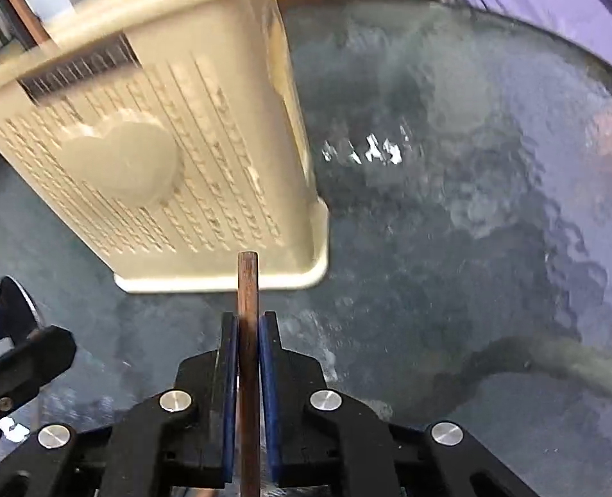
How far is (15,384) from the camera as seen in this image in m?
0.091

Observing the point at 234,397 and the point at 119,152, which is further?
the point at 119,152

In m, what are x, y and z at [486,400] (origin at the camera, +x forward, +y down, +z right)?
(0.156, 0.069, 0.083)

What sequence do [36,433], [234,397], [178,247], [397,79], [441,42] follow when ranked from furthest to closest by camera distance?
[441,42]
[397,79]
[178,247]
[234,397]
[36,433]

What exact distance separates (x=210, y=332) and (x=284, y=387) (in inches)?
5.08

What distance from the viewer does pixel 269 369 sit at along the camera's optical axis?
9.2 cm

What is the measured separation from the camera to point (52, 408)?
18.6 centimetres

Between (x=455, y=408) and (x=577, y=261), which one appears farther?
(x=577, y=261)

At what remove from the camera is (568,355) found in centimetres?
15.7

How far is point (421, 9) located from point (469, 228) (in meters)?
0.361

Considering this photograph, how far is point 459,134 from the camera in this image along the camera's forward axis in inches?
10.45

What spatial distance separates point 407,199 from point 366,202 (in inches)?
1.00

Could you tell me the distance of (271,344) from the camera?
102 mm

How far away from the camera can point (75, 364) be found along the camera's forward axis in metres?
0.204

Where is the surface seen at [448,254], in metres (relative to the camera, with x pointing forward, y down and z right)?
(0.208, 0.004, 0.078)

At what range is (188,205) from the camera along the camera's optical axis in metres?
0.166

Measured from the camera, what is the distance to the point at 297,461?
0.226 feet

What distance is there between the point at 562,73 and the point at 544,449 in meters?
0.324

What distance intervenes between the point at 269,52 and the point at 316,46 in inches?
13.05

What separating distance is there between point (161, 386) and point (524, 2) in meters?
0.713

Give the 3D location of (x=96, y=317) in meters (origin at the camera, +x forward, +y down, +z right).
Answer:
(0.225, 0.046, -0.132)

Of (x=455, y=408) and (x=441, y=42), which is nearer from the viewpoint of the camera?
(x=455, y=408)

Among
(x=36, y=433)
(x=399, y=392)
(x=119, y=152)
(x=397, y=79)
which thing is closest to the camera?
(x=36, y=433)
